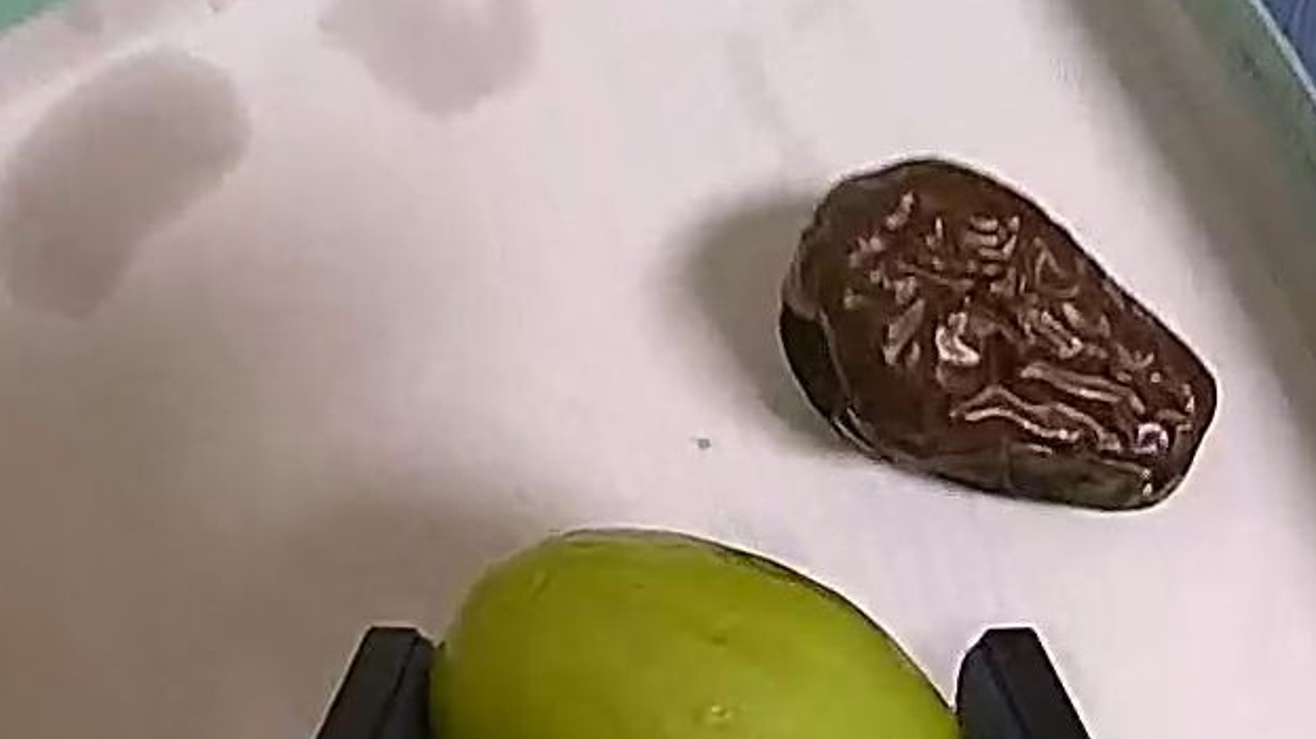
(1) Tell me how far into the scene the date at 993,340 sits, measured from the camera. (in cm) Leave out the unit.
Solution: 14.7
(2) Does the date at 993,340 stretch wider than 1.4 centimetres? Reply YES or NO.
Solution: YES
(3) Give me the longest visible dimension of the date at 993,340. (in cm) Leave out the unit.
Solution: 5.6
